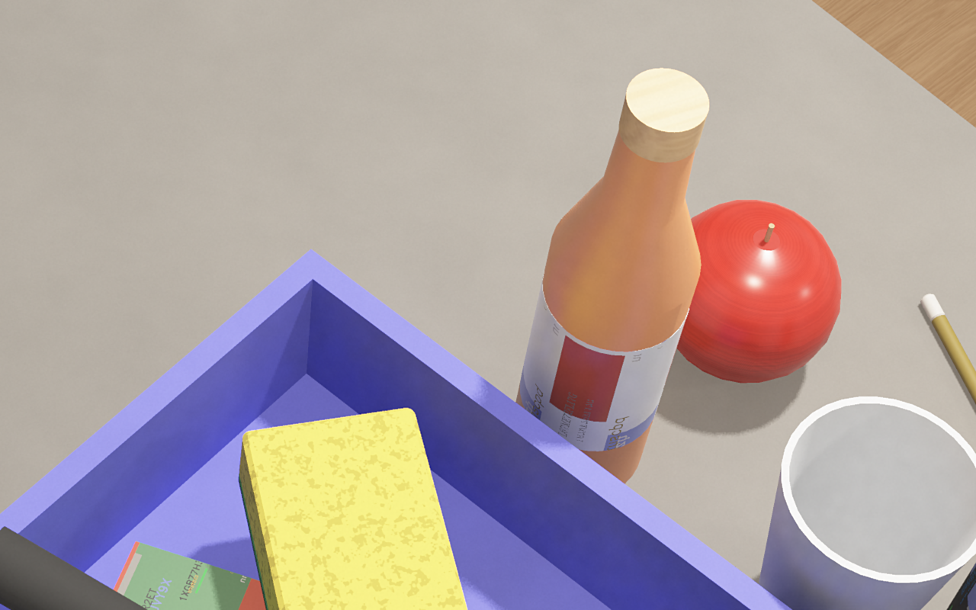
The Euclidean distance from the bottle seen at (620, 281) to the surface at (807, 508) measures 152 mm.
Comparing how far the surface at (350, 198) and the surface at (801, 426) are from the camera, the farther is the surface at (350, 198).
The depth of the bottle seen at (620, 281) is 791 mm.
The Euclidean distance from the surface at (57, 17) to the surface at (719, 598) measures 461 mm.
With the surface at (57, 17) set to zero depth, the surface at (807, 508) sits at -166 mm.
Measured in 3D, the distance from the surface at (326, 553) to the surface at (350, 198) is 246 mm.
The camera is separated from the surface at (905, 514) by 865 mm.
